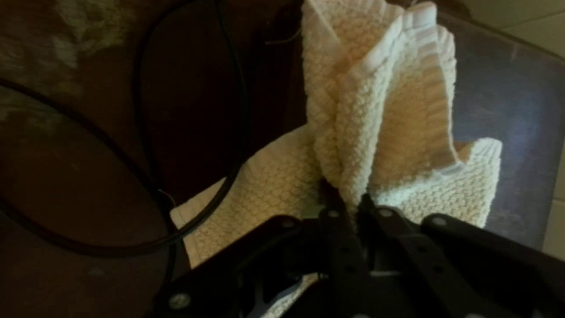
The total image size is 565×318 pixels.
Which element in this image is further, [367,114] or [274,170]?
[274,170]

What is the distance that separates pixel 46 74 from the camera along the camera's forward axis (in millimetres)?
230

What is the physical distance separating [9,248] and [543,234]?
0.404 m

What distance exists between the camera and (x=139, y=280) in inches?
10.59

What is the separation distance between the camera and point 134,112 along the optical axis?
252 mm

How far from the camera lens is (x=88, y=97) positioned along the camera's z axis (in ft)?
0.789

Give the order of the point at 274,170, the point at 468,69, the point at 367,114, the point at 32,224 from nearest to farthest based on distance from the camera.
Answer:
the point at 367,114 < the point at 274,170 < the point at 468,69 < the point at 32,224

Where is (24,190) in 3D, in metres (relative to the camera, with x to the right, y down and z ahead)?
(-0.184, 0.023, 0.234)

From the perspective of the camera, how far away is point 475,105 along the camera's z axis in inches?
8.57

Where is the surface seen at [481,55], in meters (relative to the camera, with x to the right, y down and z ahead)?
(0.132, -0.068, 0.215)

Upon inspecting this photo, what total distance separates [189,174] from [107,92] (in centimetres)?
8.7

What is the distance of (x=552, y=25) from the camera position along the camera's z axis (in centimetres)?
42.3

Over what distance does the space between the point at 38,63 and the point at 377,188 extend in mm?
240

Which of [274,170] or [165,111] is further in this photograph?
[165,111]

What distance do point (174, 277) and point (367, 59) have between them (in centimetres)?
24.3

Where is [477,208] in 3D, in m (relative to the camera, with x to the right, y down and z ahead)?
(0.097, 0.025, 0.161)

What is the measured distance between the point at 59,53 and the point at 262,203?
0.625 feet

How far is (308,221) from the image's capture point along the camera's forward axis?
131 mm

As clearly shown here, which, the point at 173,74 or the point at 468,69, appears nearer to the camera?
the point at 468,69

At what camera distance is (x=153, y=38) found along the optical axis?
0.824 ft

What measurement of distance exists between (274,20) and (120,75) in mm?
133

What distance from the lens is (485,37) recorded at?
215mm

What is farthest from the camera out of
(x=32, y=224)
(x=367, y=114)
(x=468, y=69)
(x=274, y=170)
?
(x=32, y=224)
